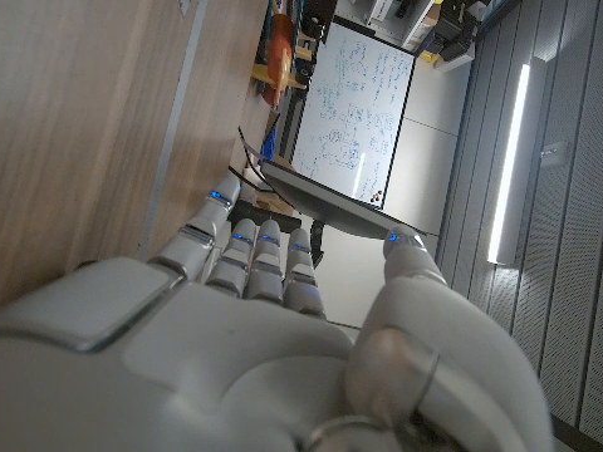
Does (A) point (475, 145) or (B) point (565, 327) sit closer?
(B) point (565, 327)

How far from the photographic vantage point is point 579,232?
1.237m

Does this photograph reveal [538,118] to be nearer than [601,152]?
No

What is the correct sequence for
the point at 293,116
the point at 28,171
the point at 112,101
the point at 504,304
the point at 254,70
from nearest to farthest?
the point at 28,171, the point at 112,101, the point at 254,70, the point at 504,304, the point at 293,116

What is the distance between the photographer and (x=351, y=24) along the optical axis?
2051 millimetres

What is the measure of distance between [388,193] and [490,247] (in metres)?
0.889

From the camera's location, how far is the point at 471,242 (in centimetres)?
194.2

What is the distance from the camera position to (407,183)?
2.328 meters

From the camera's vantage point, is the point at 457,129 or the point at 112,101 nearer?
the point at 112,101

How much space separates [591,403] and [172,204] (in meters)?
1.707

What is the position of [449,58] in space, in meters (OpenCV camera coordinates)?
(1.226, -1.279, 2.241)

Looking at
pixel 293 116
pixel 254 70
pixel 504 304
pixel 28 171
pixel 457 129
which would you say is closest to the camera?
pixel 28 171

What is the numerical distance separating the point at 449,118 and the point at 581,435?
2.120 metres

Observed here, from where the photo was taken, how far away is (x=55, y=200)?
6.00 inches

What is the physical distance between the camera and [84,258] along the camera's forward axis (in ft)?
0.604

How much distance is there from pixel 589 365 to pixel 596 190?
0.737 metres

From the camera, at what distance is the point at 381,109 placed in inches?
82.05

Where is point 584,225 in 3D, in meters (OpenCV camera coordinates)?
(1.349, -0.003, 1.223)

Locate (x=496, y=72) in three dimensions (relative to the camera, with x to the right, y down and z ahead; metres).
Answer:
(1.503, -1.090, 2.049)

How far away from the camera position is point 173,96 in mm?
253

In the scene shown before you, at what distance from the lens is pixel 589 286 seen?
115.3 cm

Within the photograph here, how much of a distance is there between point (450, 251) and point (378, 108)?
1186mm

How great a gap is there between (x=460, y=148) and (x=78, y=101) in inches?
105.29
